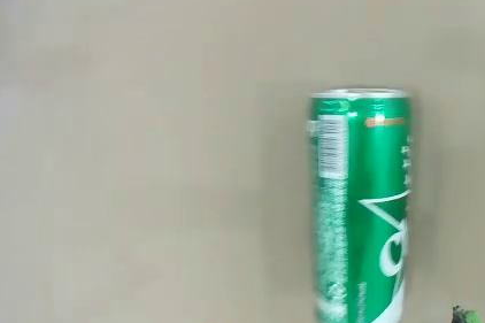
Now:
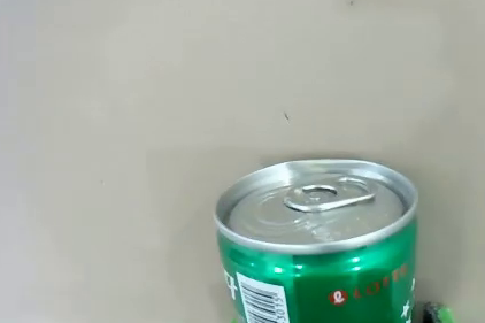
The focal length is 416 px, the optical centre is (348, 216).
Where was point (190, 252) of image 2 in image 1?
[269, 152]
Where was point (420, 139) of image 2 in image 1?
[412, 80]
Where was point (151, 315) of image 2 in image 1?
[230, 205]
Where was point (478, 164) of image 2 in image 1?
[446, 95]
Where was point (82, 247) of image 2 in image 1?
[188, 153]
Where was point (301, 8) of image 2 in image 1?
[351, 9]
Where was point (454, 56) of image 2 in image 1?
[430, 35]
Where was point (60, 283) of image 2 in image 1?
[160, 185]
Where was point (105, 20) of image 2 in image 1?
[236, 7]
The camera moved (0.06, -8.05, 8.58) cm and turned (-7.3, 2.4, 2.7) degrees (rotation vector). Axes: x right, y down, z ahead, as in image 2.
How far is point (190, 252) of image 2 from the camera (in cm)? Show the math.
Same point in image 1: (269, 152)
Lens distortion: too large to triangulate
Depth ≈ 15.1 cm
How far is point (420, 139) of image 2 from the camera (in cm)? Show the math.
Same point in image 1: (412, 80)
Lens distortion: too large to triangulate
Depth ≈ 12.4 cm
